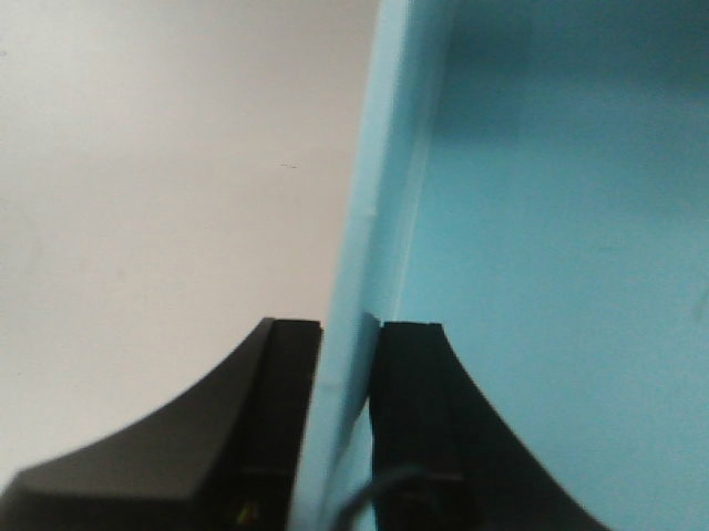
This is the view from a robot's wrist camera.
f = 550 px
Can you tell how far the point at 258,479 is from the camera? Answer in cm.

Its depth is about 7 cm.

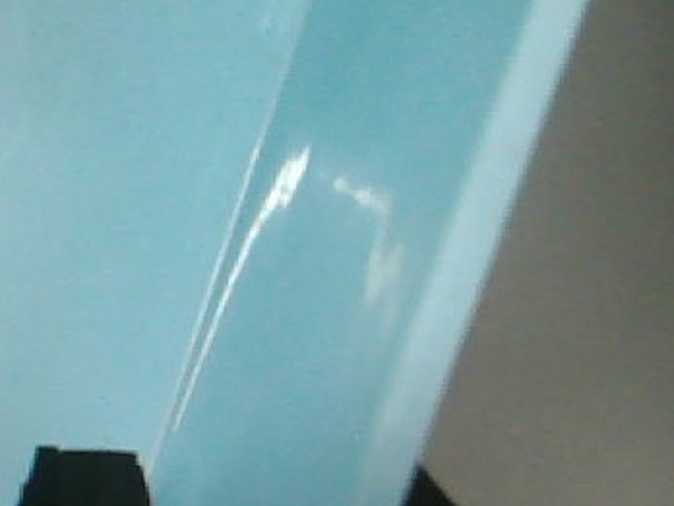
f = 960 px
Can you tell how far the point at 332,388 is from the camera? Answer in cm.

Its depth is about 10 cm.

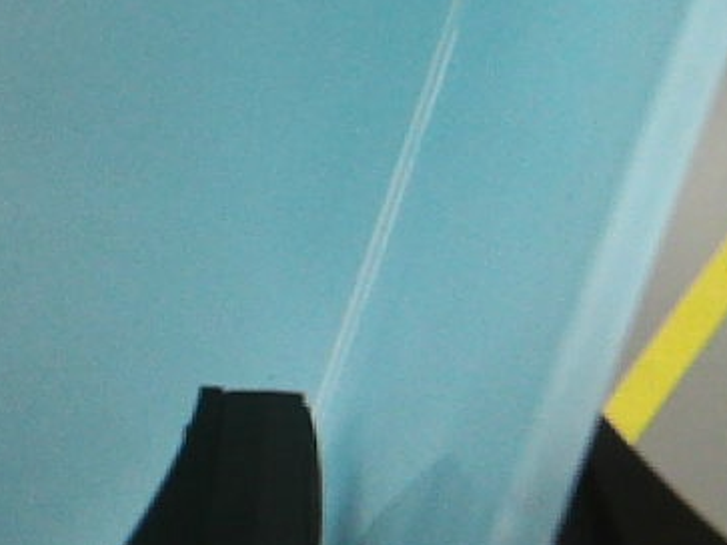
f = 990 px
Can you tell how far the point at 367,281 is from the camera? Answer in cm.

Its depth is about 18 cm.

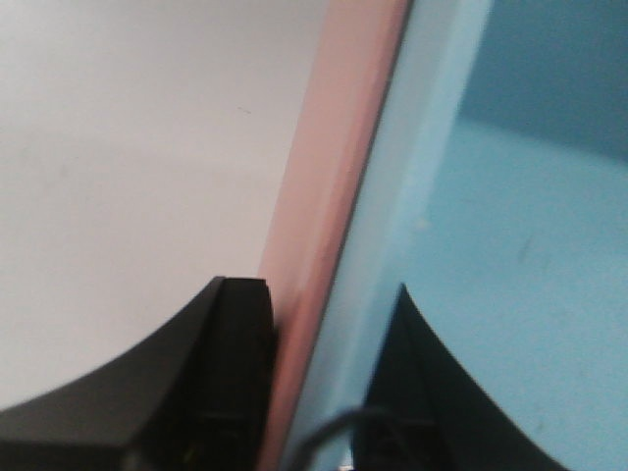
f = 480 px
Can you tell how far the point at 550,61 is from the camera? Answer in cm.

Its depth is about 19 cm.

